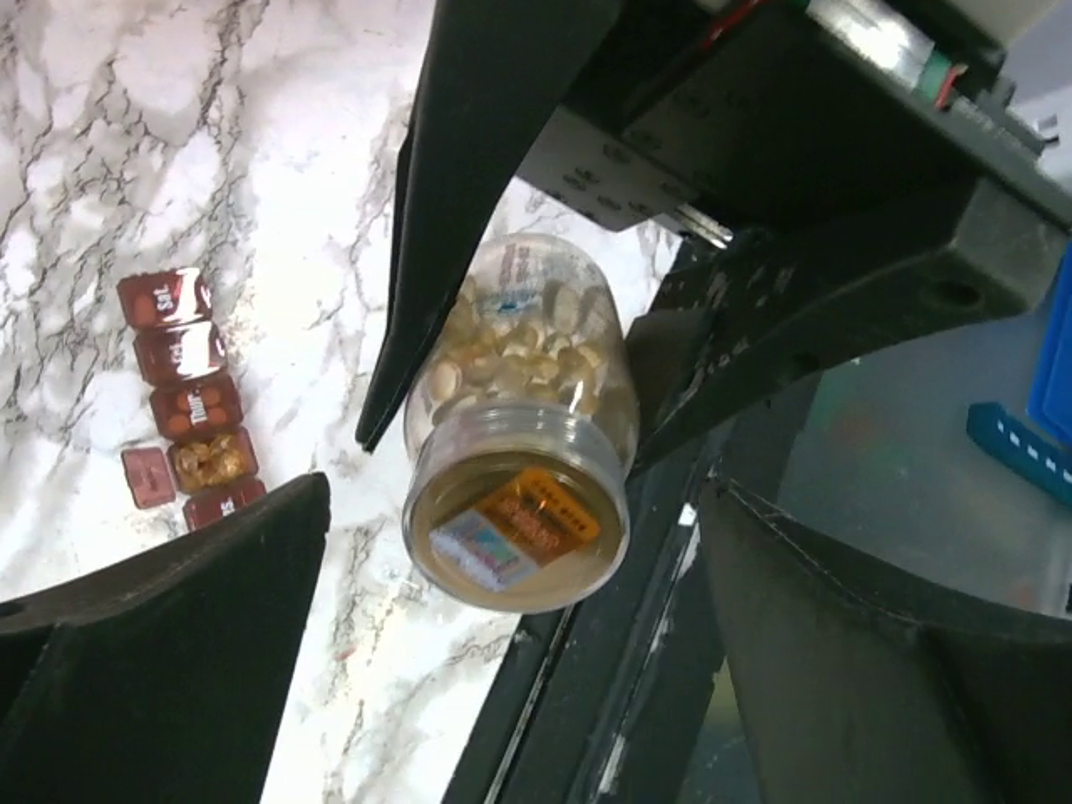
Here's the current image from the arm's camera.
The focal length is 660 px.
**Question:** How wide is the bottle at (523, 417) where the fingers would close on it (inches)?
**Answer:** 1.9 inches

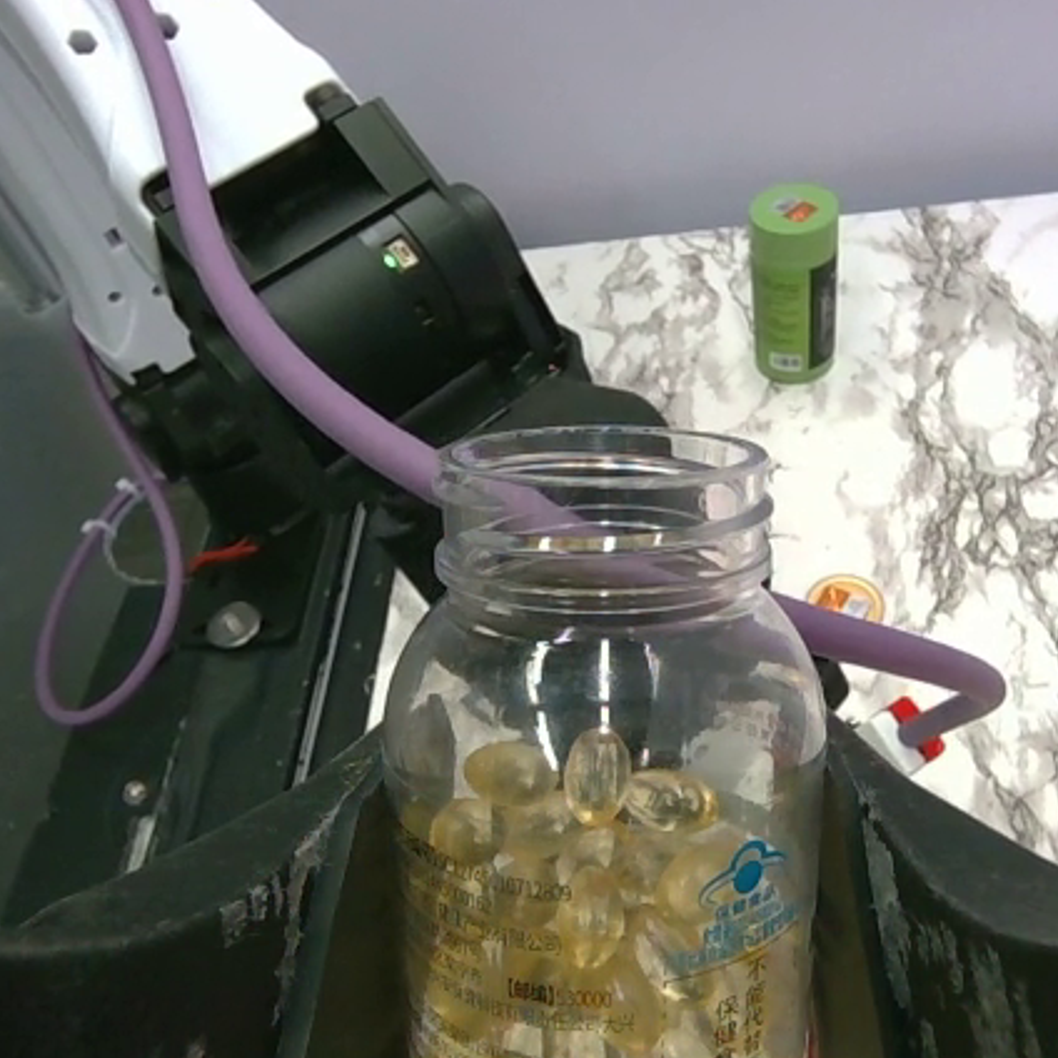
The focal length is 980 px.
**Question:** How wide is the cylinder at (789, 218) where the fingers would close on it (inches)?
**Answer:** 1.9 inches

